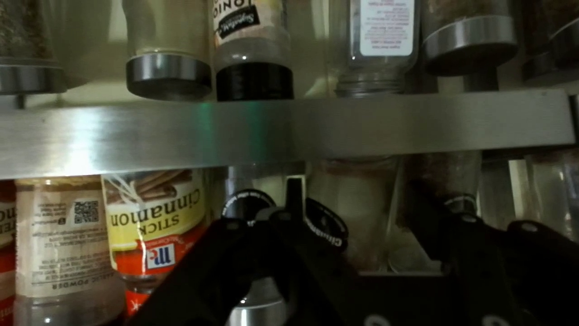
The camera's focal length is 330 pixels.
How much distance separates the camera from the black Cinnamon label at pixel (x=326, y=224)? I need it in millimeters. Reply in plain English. The camera is separated from the black Cinnamon label at pixel (x=326, y=224) by 146 mm.
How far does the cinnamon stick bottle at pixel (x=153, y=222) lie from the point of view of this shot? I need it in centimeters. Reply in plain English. The cinnamon stick bottle at pixel (x=153, y=222) appears at a camera distance of 14.1 cm.
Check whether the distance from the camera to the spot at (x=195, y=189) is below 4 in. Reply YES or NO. NO
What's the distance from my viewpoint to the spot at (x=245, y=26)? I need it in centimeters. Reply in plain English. In camera coordinates, the spot at (x=245, y=26) has a depth of 16.9 cm.
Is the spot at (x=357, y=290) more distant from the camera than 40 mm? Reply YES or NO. YES
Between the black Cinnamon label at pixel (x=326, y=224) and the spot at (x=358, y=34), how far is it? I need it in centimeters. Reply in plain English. The 3D distance between the spot at (x=358, y=34) and the black Cinnamon label at pixel (x=326, y=224) comes to 10.2 cm.
